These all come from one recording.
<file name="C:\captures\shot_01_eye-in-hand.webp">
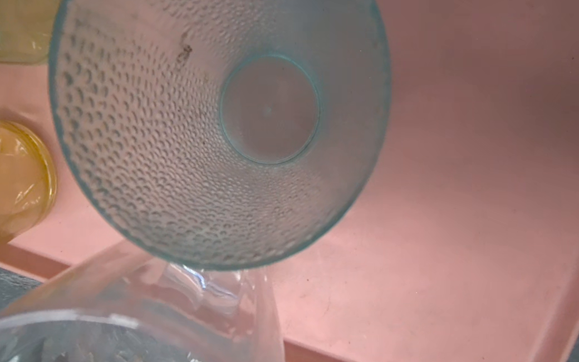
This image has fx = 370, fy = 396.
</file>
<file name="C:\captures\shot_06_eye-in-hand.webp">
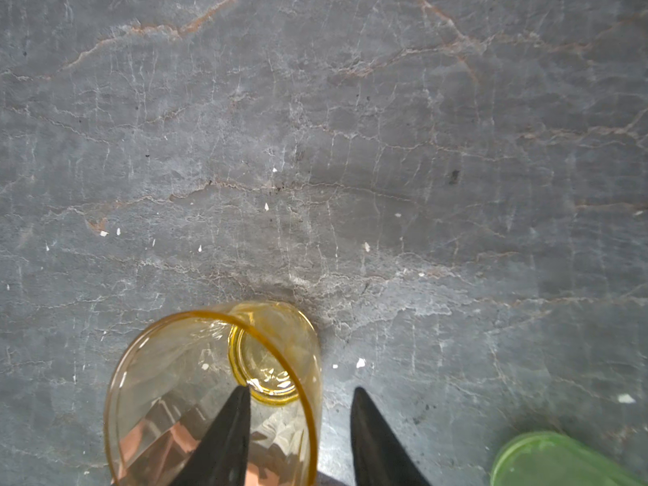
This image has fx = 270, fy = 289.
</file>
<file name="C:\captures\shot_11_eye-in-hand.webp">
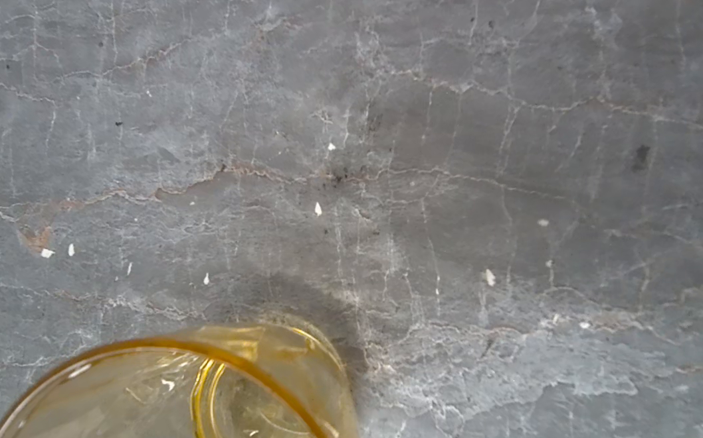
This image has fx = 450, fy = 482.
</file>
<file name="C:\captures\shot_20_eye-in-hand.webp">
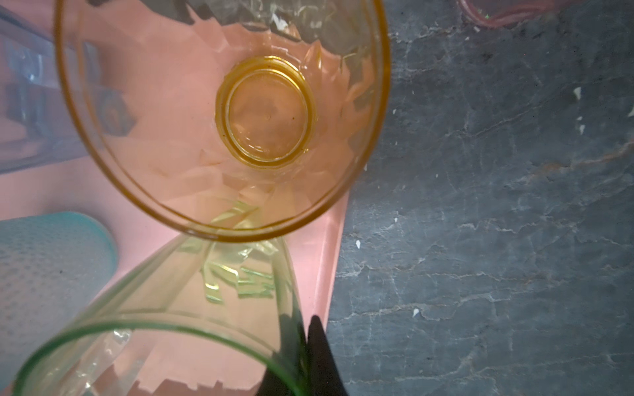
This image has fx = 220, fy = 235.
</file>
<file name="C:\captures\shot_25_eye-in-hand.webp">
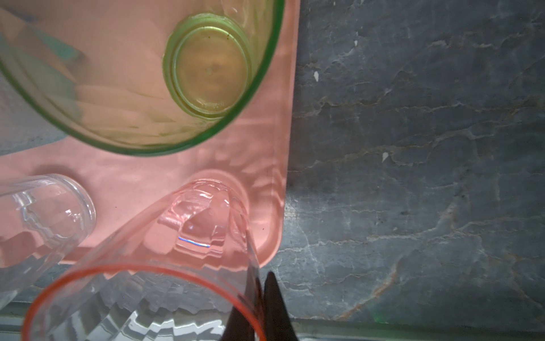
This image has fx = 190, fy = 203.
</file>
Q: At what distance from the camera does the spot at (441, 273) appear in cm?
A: 17.1 cm.
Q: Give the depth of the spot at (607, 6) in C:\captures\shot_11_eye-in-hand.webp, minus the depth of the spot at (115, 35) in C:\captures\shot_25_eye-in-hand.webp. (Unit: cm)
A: 3.3 cm.
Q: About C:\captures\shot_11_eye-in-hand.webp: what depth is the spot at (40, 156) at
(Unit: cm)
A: 22.3 cm.
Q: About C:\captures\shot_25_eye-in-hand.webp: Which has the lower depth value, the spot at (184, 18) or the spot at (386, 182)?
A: The spot at (184, 18).
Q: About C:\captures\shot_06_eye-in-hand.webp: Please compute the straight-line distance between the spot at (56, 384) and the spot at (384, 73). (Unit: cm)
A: 33.4 cm.
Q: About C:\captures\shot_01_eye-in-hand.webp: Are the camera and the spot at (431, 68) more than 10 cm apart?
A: Yep.
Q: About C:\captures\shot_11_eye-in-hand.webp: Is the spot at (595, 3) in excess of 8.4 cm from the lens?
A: Yep.
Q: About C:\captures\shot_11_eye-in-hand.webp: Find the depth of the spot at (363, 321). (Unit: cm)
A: 17.5 cm.
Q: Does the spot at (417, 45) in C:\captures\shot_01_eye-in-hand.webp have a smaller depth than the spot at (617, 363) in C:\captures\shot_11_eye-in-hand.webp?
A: Nope.
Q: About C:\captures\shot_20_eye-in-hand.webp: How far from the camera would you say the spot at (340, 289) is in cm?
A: 18.0 cm.
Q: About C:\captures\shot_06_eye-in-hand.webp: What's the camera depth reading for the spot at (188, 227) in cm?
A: 19.3 cm.
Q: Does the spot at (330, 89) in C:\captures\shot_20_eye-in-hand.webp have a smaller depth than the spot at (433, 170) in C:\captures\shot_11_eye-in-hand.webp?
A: Yep.
